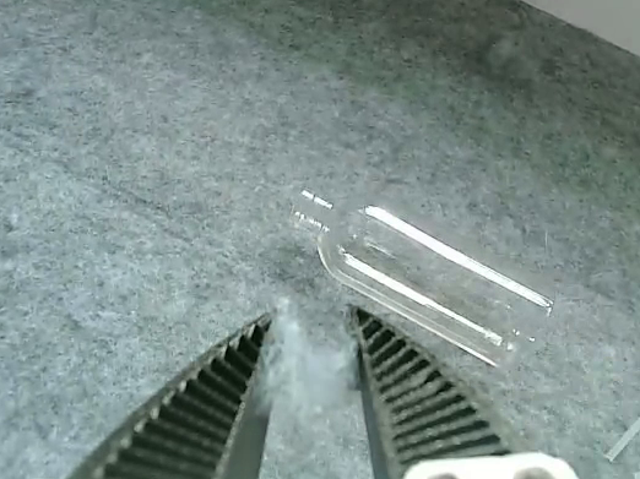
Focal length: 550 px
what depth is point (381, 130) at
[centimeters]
30.5
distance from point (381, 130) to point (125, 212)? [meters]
0.143
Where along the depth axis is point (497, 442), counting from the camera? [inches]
3.3
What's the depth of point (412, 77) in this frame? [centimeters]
33.4
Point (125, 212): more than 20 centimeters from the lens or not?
Yes.
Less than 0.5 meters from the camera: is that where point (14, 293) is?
Yes.
